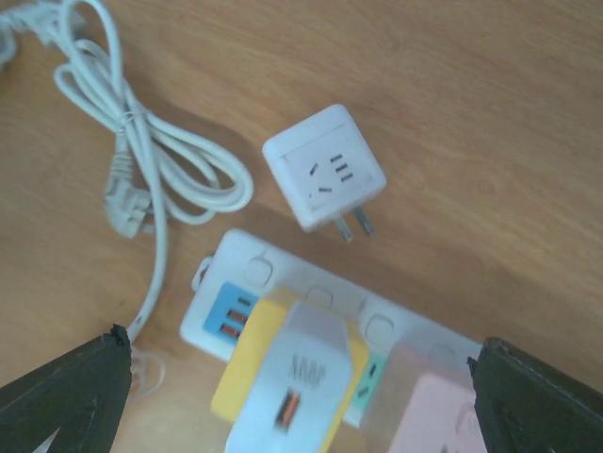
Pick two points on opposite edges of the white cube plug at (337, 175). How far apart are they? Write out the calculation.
Physical span ≈ 5.6 cm
Edges: (288, 202), (374, 156)
Span in pixels = sqrt((374 - 288)^2 + (202 - 156)^2) = 98 px
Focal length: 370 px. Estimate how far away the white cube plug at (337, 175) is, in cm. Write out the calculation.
Depth = focal length * physical span / span in pixels = 370 * 5.6 / 98 = 21.1 cm
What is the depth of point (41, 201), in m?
0.276
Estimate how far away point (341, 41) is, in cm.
27.8
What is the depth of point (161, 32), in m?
0.284
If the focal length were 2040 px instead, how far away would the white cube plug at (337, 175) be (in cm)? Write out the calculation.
Depth = focal length * physical span / span in pixels = 2040 * 5.6 / 98 = 116.6 cm
